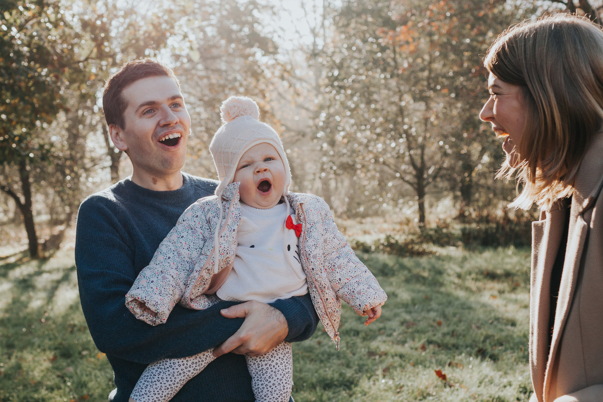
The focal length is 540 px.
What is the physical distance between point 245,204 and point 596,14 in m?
6.95

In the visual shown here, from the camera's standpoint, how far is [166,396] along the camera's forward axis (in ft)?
6.56

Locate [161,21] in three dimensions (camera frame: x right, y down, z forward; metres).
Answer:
(-2.60, -3.33, 10.12)

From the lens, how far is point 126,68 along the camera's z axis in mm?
2451

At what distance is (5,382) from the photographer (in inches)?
221

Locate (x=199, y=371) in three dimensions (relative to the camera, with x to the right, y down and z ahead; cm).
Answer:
(-39, 66, 208)

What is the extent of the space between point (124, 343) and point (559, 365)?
4.77 ft

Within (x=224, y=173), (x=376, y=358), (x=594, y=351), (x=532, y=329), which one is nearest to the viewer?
(x=594, y=351)

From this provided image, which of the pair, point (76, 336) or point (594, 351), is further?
point (76, 336)

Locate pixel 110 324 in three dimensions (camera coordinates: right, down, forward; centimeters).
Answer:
(-68, 44, 192)

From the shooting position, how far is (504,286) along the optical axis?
30.1 ft

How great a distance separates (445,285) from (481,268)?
1.46 m

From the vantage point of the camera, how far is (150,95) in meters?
2.41

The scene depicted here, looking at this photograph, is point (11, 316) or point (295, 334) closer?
point (295, 334)

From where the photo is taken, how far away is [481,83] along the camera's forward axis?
1206cm

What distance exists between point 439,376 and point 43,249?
15.8 metres

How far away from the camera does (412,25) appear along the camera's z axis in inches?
461

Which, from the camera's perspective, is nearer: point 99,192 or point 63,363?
point 99,192

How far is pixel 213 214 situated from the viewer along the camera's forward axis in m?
2.22

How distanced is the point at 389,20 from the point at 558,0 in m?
8.74

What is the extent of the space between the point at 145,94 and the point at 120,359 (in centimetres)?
114

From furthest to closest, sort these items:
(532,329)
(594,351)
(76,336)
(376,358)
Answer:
(76,336) > (376,358) > (532,329) > (594,351)

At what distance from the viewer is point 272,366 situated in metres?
2.18
